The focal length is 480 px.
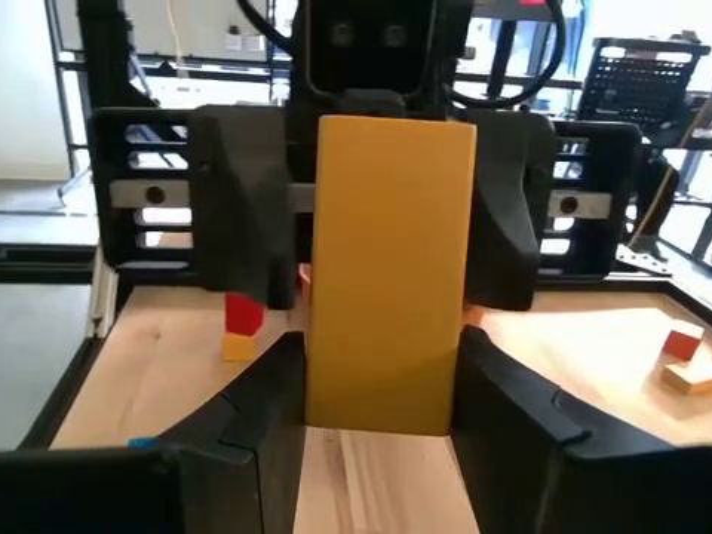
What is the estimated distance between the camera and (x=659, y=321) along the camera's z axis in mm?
633

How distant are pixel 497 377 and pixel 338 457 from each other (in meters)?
0.332

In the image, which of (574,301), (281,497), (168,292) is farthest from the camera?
(574,301)

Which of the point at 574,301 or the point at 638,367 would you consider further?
the point at 574,301

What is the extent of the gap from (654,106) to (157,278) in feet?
7.661

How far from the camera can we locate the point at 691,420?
46.7 centimetres

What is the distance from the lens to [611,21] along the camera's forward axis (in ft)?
10.171

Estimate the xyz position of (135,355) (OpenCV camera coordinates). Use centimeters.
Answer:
(-21.8, 8.7, 46.5)

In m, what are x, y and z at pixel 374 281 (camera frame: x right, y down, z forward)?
(0.003, 0.003, 0.093)

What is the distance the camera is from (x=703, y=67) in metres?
2.122

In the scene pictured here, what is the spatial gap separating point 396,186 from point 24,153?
383.8cm

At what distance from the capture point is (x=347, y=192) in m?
0.092

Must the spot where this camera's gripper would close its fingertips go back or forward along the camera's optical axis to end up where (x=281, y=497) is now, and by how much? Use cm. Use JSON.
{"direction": "back", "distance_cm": 3.6}

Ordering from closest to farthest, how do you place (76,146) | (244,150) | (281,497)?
(281,497) → (244,150) → (76,146)

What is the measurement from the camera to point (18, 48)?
2.822 metres

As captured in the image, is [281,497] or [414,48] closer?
[281,497]

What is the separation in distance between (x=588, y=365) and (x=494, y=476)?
0.512 m

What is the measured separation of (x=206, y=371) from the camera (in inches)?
17.97

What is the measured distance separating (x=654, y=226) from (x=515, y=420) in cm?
292.8

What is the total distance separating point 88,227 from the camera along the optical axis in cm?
266.4

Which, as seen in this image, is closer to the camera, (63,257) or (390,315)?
(390,315)

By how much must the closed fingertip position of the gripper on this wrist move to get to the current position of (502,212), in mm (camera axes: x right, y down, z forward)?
(28, -31, 4)

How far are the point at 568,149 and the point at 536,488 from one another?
0.141m

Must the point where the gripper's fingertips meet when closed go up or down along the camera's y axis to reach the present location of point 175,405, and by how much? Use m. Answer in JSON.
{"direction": "down", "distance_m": 0.102}

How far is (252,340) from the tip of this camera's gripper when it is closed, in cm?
37.9

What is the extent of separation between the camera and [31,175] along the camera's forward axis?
319.2 centimetres

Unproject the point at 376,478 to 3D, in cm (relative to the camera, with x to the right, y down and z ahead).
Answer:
(1.5, 16.2, 36.9)
